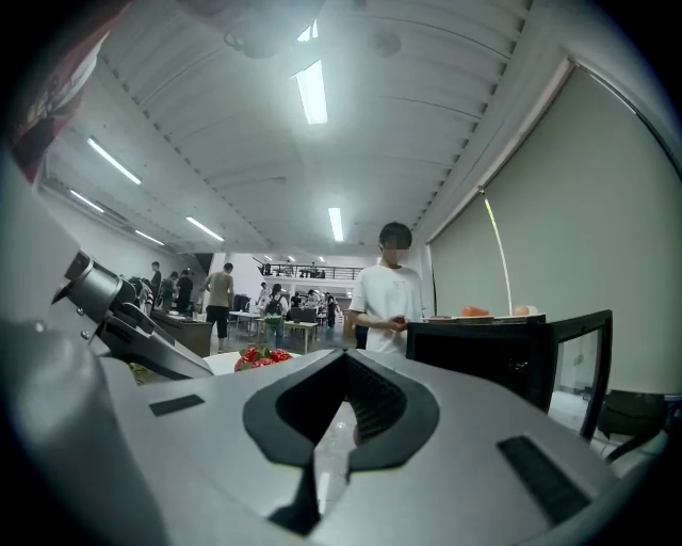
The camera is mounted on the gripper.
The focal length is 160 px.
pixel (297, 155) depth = 1.67 metres.
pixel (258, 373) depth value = 0.07 metres.
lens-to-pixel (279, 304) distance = 2.68 metres.
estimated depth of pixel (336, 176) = 2.01 metres.
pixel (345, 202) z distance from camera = 2.52 metres.
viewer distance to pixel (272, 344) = 2.58 metres.
